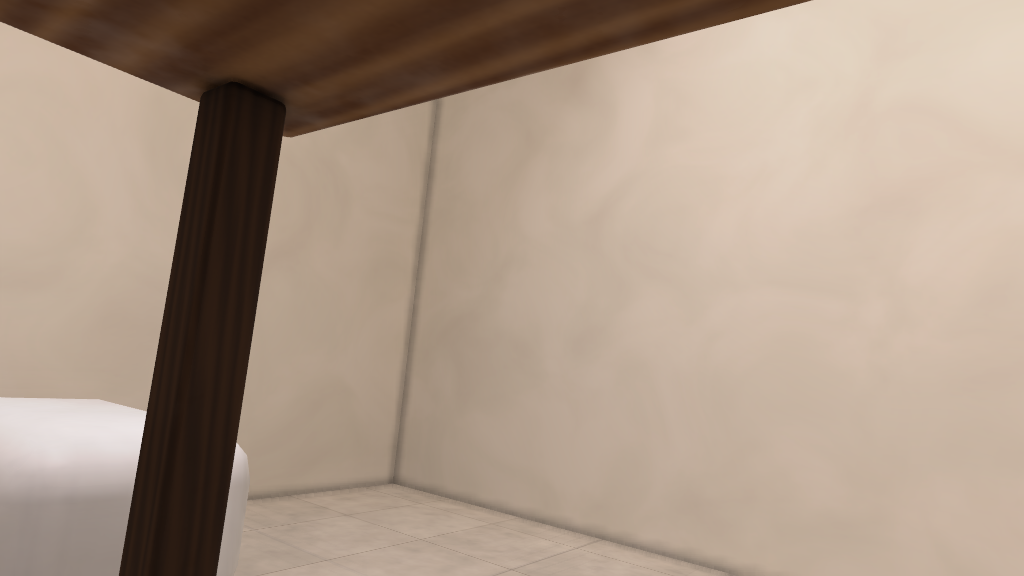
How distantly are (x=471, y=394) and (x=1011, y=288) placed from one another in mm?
1543

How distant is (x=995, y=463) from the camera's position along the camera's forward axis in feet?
4.298

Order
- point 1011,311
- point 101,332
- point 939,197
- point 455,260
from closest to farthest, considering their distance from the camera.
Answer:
1. point 1011,311
2. point 939,197
3. point 101,332
4. point 455,260

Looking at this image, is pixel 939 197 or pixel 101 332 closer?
pixel 939 197

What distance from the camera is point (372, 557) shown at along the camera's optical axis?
1446 mm

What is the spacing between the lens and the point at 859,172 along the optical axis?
61.43 inches

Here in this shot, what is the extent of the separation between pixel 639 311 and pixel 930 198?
779mm

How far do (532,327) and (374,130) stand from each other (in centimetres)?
94.7

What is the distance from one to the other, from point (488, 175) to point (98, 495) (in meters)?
1.698

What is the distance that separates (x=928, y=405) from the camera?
1.396 m

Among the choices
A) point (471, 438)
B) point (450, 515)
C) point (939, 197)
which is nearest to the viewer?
point (939, 197)

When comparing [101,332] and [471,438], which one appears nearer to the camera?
[101,332]

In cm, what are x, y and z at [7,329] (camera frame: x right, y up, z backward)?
(-115.9, -9.5, -141.6)

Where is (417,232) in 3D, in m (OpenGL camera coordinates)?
(-0.378, 0.222, -2.462)

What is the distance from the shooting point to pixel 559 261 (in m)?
2.060

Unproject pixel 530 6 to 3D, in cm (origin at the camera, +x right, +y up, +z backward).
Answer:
(1.2, 18.4, -40.3)

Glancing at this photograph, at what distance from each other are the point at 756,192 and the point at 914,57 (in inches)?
18.87

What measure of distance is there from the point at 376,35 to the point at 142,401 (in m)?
1.560

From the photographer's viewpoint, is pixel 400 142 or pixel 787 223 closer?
pixel 787 223

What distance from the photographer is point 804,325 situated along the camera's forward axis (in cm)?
157.8

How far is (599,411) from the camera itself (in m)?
1.881

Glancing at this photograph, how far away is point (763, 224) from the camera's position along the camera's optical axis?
1.681 metres

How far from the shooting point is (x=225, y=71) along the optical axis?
21.27 inches
